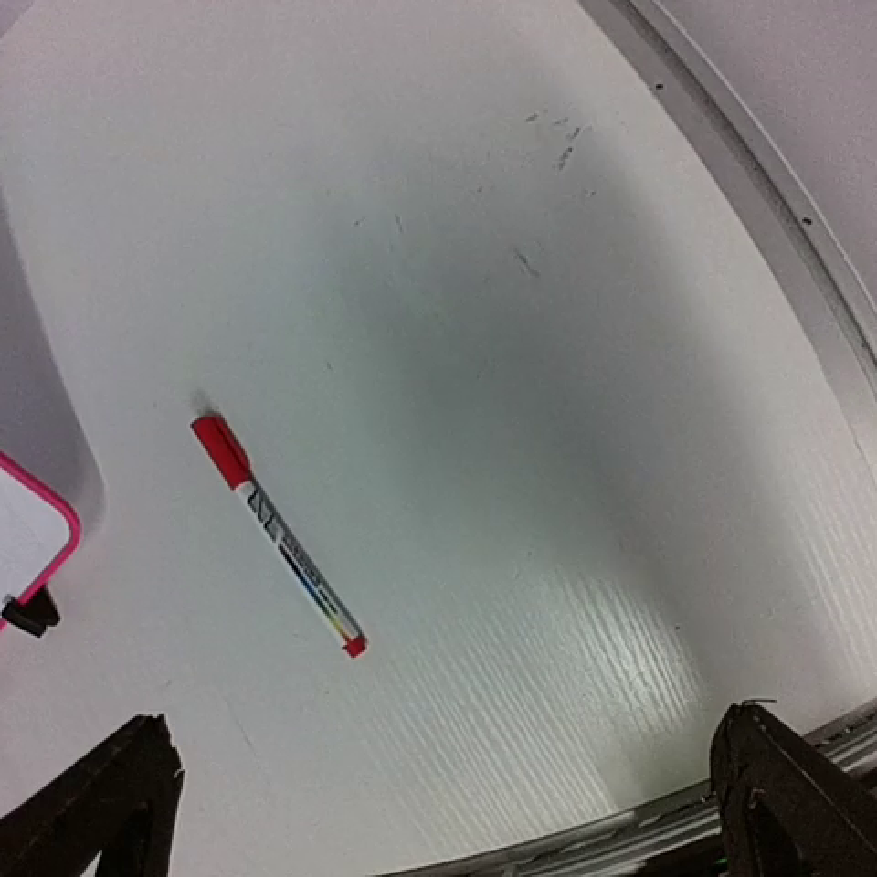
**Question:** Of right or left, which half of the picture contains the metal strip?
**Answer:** Right.

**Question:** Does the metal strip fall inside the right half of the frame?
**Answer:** Yes.

